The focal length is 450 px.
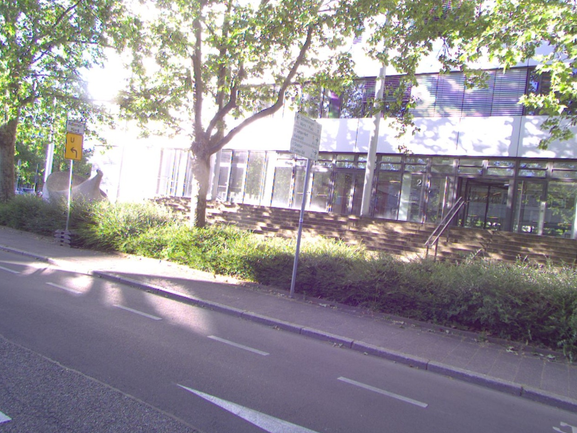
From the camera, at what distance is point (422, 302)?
8122 mm

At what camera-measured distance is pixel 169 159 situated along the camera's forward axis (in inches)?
1248

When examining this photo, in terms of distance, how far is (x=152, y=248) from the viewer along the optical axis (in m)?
11.8

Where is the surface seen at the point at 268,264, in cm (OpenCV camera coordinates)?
(-44, 102, 990)

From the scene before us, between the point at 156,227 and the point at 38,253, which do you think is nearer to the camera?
the point at 38,253

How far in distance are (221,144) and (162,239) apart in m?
2.83

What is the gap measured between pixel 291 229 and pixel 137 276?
8855 millimetres

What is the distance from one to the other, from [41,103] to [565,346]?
21863 mm

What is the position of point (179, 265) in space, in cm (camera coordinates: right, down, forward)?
(-270, 117, 1124)

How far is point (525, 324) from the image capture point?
23.5 feet

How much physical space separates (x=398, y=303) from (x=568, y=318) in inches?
107

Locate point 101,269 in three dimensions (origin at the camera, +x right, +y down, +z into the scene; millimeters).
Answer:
(-4178, 1133, 10148)

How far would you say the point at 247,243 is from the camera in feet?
35.5

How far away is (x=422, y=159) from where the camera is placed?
2144 cm

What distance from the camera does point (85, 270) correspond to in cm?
995

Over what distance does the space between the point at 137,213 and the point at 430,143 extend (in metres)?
13.8

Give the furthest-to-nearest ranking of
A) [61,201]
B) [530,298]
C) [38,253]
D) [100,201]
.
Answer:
[100,201] > [61,201] > [38,253] > [530,298]

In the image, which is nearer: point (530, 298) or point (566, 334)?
point (566, 334)

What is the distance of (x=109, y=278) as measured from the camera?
31.2 ft

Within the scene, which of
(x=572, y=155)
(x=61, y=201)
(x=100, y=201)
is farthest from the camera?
(x=572, y=155)

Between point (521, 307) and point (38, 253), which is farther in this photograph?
point (38, 253)

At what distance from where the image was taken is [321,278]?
9238mm

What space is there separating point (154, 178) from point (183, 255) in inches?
827
